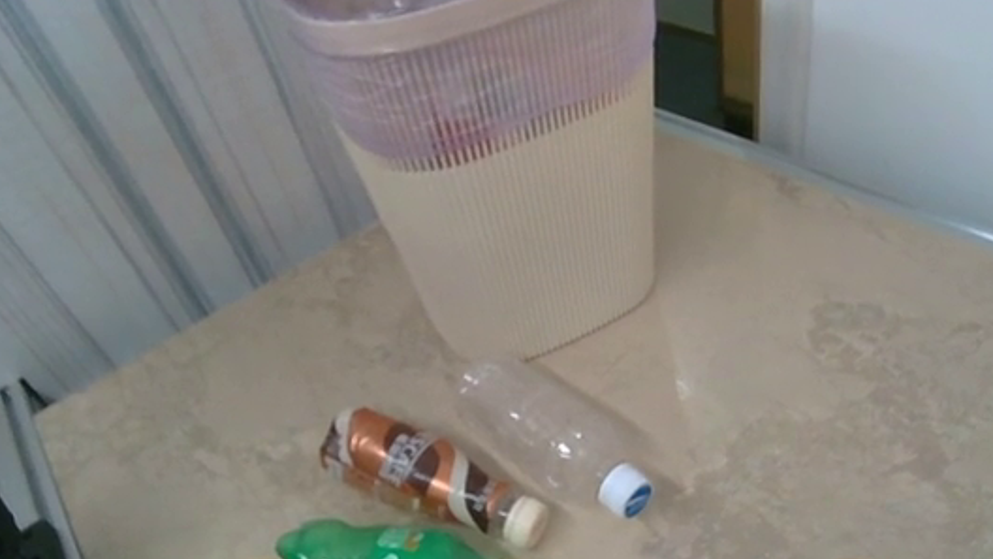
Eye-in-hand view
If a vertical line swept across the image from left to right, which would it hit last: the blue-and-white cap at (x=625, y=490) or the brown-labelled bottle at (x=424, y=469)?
the blue-and-white cap

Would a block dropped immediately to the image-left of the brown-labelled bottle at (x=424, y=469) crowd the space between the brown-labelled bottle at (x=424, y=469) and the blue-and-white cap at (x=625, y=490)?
no

